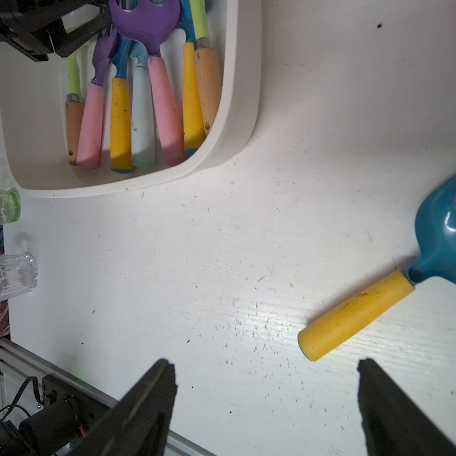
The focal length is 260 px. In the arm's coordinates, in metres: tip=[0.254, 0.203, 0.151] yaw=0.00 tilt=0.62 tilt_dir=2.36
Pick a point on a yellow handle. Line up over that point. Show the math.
Yellow handle: pixel (341, 323)
Spot straight below the gripper: (339, 281)
Offset right in the picture ≈ 0.007 m
Offset up in the picture ≈ -0.026 m
Picture right, in the arm's axes = (cos(yaw), sin(yaw)) = (cos(0.00), sin(0.00)) = (1.000, 0.000)
Picture up, in the arm's axes = (-sin(yaw), cos(yaw)) = (0.000, 1.000)
Move = offset right * picture right + offset up * picture up = 0.007 * (1.000, 0.000) + (-0.026) * (0.000, 1.000) = (0.007, -0.026) m
New position = tip + move = (0.254, 0.203) + (0.007, -0.026) = (0.261, 0.177) m
Distance to move = sqrt(0.007^2 + (-0.026)^2) = 0.027 m
Lined up to begin with (within 0.02 m)? 0.027 >= 0.02, so no
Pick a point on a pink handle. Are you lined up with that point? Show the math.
Pink handle: pixel (92, 119)
Spot straight below the gripper: (339, 281)
Offset right in the picture ≈ -0.306 m
Offset up in the picture ≈ 0.167 m
Picture right, in the arm's axes = (cos(yaw), sin(yaw)) = (cos(0.00), sin(0.00)) = (1.000, 0.000)
Picture up, in the arm's axes = (-sin(yaw), cos(yaw)) = (0.000, 1.000)
Move = offset right * picture right + offset up * picture up = -0.306 * (1.000, 0.000) + 0.167 * (0.000, 1.000) = (-0.306, 0.167) m
New position = tip + move = (0.254, 0.203) + (-0.306, 0.167) = (-0.052, 0.370) m
Distance to move = sqrt((-0.306)^2 + 0.167^2) = 0.349 m
Lined up (within 0.02 m)? 0.349 >= 0.02, so no
